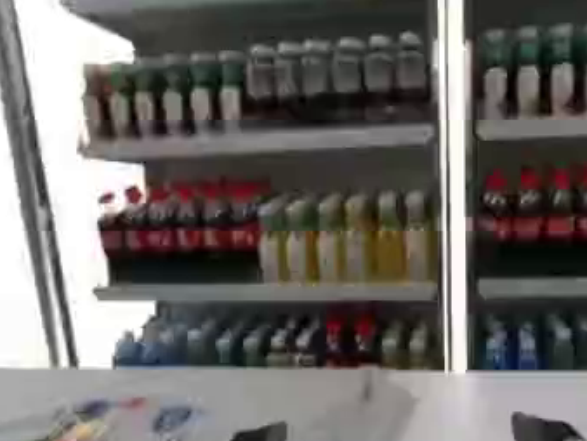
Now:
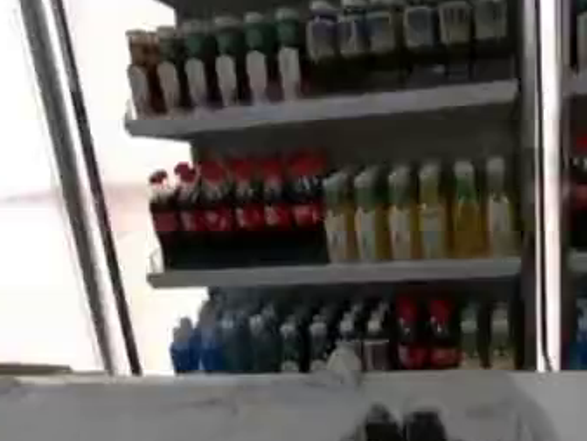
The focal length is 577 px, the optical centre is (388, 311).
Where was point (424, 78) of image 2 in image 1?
[351, 119]
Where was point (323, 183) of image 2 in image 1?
[260, 209]
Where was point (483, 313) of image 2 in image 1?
[404, 332]
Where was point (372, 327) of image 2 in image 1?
[301, 342]
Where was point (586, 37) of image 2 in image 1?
[492, 90]
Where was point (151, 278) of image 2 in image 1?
[97, 292]
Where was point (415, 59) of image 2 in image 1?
[343, 102]
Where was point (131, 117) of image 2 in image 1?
[83, 141]
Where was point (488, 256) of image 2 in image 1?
[407, 280]
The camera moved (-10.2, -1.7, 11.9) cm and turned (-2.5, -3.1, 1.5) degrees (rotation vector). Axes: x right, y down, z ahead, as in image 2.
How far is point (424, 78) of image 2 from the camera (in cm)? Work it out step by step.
Match in image 1: (351, 119)
Lens distortion: small
With the camera's turn undone = (351, 119) rotated by (2.5, 3.1, -1.5) degrees = (377, 92)
Shift in x = 377 - 424 = -47 px
Pixels from centre = 377 - 388 = -11 px
Depth = (focal length * move right - pixels from centre * move ahead) / shift = (577 * (-10.2) - (-11) * 11.9) / (-47) = (-5885.4 - (-130.9)) / (-47) = -5754.5 / (-47) = 122.4 cm
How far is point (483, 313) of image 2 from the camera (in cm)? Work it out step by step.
Match in image 1: (404, 332)
Lens distortion: small
With the camera's turn undone = (404, 332) rotated by (2.5, 3.1, -1.5) degrees = (436, 306)
Shift in x = 436 - 483 = -47 px
Pixels from centre = 436 - 388 = 48 px
Depth = (focal length * move right - pixels from centre * move ahead) / shift = (577 * (-10.2) - 48 * 11.9) / (-47) = (-5885.4 - 571.2) / (-47) = -6456.6 / (-47) = 137.4 cm
